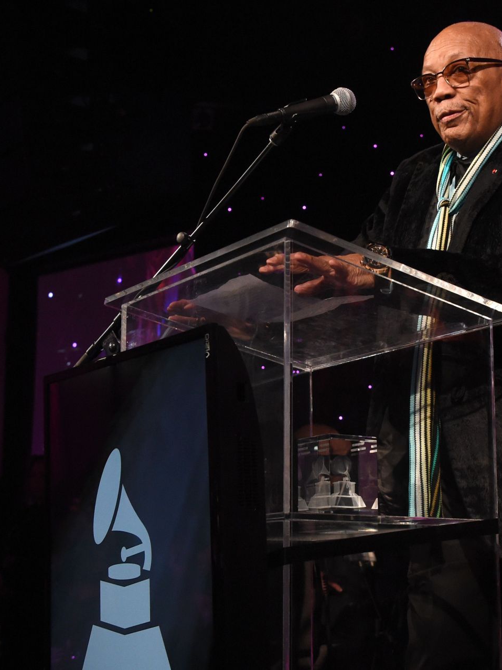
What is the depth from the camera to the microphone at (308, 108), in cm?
150.6
